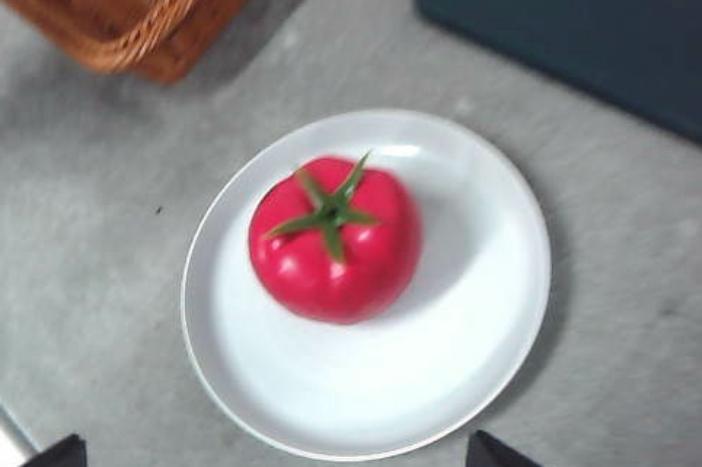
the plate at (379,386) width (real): 18.5 centimetres
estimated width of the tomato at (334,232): 7.5 centimetres
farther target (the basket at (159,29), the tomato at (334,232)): the basket
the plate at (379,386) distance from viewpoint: 31.7 centimetres
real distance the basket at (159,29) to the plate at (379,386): 23.4 centimetres
